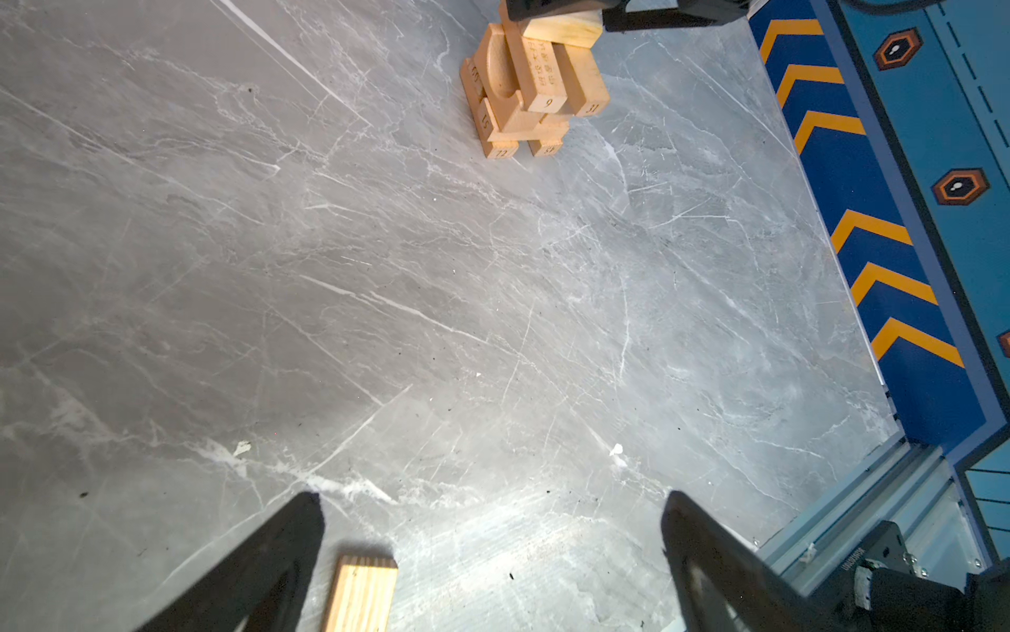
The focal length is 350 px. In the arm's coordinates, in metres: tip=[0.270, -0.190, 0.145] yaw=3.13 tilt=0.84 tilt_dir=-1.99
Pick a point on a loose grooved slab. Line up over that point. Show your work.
Loose grooved slab: pixel (362, 594)
Going straight down, the gripper lands at: (397, 463)
Offset right in the picture: about -0.015 m
Offset up in the picture: about -0.055 m
Picture right, in the arm's axes = (cos(yaw), sin(yaw)) = (cos(3.13), sin(3.13)) = (-1.000, 0.012)
Picture up, in the arm's axes = (-sin(yaw), cos(yaw)) = (-0.012, -1.000)
Move = offset right * picture right + offset up * picture up = -0.015 * (-1.000, 0.012) + (-0.055) * (-0.012, -1.000) = (0.016, 0.055) m
Goal = tip + move = (0.270, -0.190) + (0.016, 0.055) = (0.286, -0.135) m
Distance to move = sqrt(0.016^2 + 0.055^2) = 0.057 m
Lined up before the move (within 0.02 m)? 0.057 >= 0.02, so no
